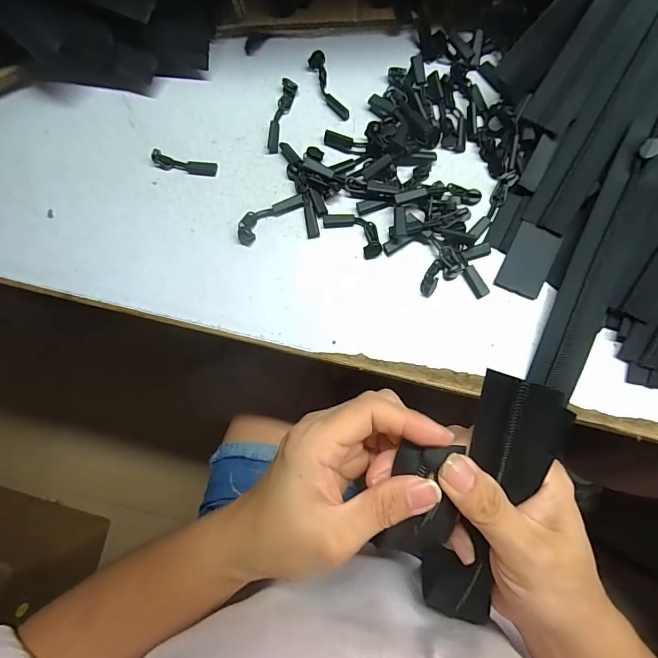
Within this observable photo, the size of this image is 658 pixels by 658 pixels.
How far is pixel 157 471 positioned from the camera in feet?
4.751

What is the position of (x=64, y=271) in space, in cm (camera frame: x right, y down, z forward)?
(-21.4, -4.7, 32.1)

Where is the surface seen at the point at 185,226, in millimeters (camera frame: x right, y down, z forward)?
(-113, -81, 314)

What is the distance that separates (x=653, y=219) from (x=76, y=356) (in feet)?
4.542

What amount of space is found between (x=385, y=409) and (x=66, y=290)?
27.6cm

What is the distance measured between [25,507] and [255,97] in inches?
56.95

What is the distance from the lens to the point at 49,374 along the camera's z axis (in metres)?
1.186

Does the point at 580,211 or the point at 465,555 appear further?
the point at 580,211

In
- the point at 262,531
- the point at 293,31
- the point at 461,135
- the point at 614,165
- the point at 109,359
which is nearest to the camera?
the point at 262,531

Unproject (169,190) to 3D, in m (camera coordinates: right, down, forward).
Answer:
(-0.130, -0.113, 0.323)

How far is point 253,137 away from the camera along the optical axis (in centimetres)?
32.1

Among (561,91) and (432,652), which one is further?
(561,91)

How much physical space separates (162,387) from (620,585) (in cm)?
137.8

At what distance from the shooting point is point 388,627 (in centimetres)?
20.6

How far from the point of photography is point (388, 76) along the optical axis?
1.028 ft

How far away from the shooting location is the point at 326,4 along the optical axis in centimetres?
32.2

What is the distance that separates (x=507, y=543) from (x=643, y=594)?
947 mm

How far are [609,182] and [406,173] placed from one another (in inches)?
5.22

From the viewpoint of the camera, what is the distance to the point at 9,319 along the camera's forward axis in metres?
1.061

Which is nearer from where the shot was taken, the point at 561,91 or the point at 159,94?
the point at 561,91

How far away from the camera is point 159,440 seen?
4.708 feet

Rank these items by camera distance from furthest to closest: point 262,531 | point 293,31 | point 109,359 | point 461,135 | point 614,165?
point 109,359, point 293,31, point 461,135, point 614,165, point 262,531

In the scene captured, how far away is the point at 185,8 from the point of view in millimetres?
316
